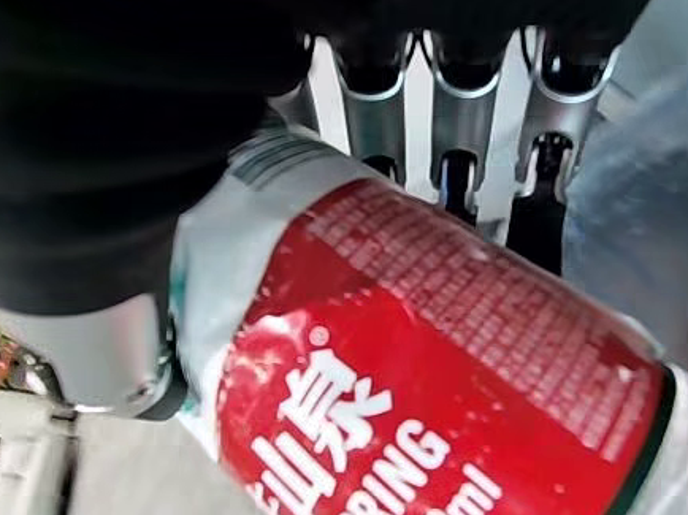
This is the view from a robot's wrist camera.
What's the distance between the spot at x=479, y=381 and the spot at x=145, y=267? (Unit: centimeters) Just about 5.4 centimeters.
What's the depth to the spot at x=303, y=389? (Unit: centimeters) I'd say 7.5 centimeters.
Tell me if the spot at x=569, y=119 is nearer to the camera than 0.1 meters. nope
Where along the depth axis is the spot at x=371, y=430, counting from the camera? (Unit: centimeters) Approximately 7.0 centimeters.
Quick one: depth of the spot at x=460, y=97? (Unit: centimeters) 11.7 centimeters, roughly.
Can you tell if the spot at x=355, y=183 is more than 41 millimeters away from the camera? yep
